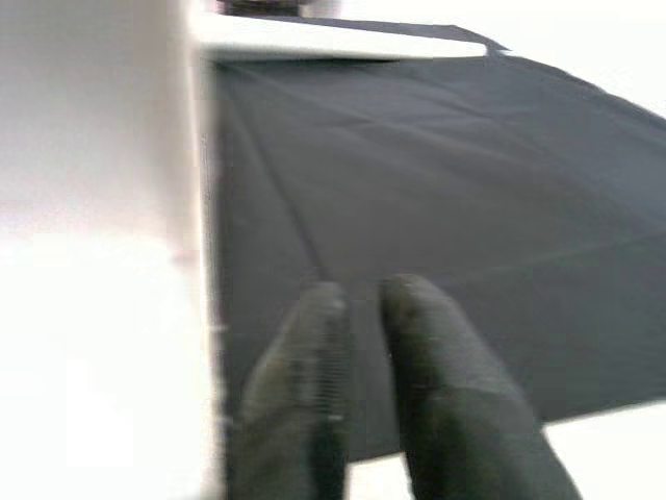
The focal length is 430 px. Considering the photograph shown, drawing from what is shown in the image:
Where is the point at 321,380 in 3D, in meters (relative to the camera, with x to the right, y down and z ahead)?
(-0.002, 0.020, 0.064)

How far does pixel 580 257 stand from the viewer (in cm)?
35.4

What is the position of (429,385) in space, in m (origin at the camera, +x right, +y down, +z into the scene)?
(0.014, 0.021, 0.064)

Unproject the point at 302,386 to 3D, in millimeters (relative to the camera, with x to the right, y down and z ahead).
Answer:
(-5, 20, 63)

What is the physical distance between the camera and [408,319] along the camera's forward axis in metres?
0.076

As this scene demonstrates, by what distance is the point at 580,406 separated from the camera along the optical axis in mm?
227

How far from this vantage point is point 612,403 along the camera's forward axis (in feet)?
0.759

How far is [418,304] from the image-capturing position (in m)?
0.077

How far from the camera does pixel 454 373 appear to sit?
0.207ft

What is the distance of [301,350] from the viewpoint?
0.068 m

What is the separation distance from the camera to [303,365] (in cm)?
6.5

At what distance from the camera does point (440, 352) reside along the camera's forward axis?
0.067 meters
